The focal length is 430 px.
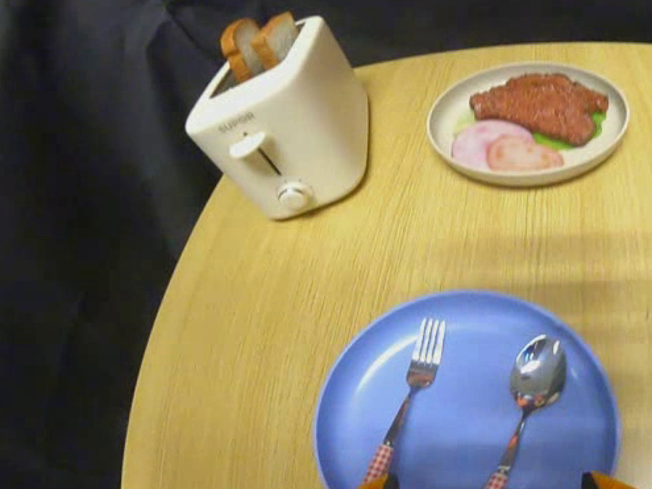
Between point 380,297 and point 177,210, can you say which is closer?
point 380,297

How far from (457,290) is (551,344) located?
0.267 feet

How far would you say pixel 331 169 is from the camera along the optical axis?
0.420m

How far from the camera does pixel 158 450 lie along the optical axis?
0.408 metres

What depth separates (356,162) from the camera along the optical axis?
43.5cm

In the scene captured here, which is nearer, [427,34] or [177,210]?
[427,34]

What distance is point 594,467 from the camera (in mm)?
185

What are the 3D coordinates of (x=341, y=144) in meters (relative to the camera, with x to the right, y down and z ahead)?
(0.010, -0.111, 0.414)

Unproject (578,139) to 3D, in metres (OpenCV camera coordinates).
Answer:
(0.220, -0.121, 0.338)

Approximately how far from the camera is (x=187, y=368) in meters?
0.439

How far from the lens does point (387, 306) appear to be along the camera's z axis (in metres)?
0.350

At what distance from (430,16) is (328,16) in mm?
191

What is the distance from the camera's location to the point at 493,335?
10.98 inches

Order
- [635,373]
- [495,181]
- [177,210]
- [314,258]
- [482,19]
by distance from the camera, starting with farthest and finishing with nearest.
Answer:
[177,210], [482,19], [314,258], [495,181], [635,373]

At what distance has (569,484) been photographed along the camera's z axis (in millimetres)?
191

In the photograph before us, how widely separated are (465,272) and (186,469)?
355 mm

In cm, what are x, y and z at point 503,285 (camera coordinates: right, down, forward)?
(13.5, 3.5, 30.7)

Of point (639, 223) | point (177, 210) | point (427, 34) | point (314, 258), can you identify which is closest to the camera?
point (639, 223)

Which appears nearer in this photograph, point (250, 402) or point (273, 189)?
point (250, 402)

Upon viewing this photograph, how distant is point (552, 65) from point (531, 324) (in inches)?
14.01

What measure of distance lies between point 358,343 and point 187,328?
0.814 feet

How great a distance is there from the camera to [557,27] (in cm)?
53.1

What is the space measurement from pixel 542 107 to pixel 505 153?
0.243 feet
